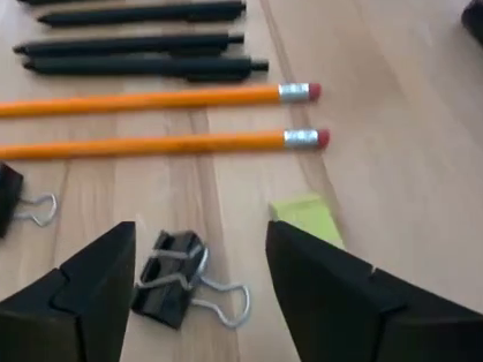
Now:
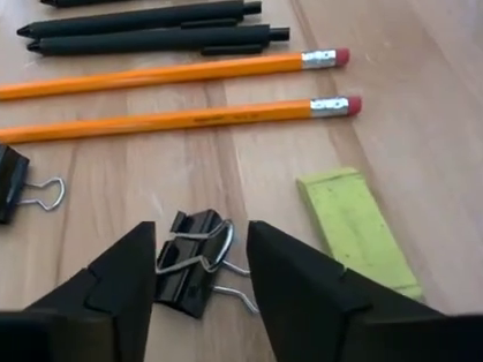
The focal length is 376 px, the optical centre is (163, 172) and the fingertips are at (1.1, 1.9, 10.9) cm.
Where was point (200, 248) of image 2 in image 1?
[180, 266]
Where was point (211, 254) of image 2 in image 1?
[190, 272]
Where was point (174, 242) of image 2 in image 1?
[157, 259]
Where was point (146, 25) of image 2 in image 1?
[137, 50]
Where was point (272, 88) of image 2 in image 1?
[251, 117]
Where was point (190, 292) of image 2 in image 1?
[170, 305]
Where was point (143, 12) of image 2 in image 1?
[134, 36]
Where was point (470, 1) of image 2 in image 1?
[429, 45]
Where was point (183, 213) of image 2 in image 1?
[166, 232]
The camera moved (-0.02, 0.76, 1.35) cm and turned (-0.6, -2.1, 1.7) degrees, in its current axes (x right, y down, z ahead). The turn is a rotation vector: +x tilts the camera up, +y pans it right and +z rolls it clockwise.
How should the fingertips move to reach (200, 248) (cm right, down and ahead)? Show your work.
Match in image 1: (180, 266)
Lens distortion: small
With the camera's turn undone = (180, 266) rotated by (0.6, 2.1, -1.7) degrees = (197, 261)
Disparity in y = 261 − 248 = 13 px
Pixels from centre = 261 − 172 = 89 px
Depth = (focal length × move down − pixels from centre × move ahead) ÷ disparity = (376 × 0.76 − 89 × 1.35) ÷ 13 = (285.76 − 120.15) ÷ 13 = 165.61 ÷ 13 = 12.7 cm
Right of the camera = (x − centre x) × depth ÷ focal length = (200 − 163) × 12.7 ÷ 376 = 1.2 cm
Down from the camera = (y − centre y) × depth ÷ focal length = (248 − 172) × 12.7 ÷ 376 = 2.6 cm
Offset = (right, down, depth) − fingertips = (1.2, 2.6, 12.7) − (1.1, 1.9, 10.9) = (0.1, 0.7, 1.8) cm
Between the fingers? maybe
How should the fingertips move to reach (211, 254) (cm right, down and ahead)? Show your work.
Match in image 1: (190, 272)
Lens distortion: small
With the camera's turn undone = (190, 272) rotated by (0.6, 2.1, -1.7) degrees = (207, 267)
Disparity in y = 267 − 254 = 13 px
Pixels from centre = 267 − 172 = 95 px
Depth = (focal length × move down − pixels from centre × move ahead) ÷ disparity = (376 × 0.76 − 95 × 1.35) ÷ 13 = (285.76 − 128.25) ÷ 13 = 157.51 ÷ 13 = 12.1 cm
Right of the camera = (x − centre x) × depth ÷ focal length = (211 − 163) × 12.1 ÷ 376 = 1.5 cm
Down from the camera = (y − centre y) × depth ÷ focal length = (254 − 172) × 12.1 ÷ 376 = 2.6 cm
Offset = (right, down, depth) − fingertips = (1.5, 2.6, 12.1) − (1.1, 1.9, 10.9) = (0.4, 0.7, 1.2) cm
Between the fingers? maybe
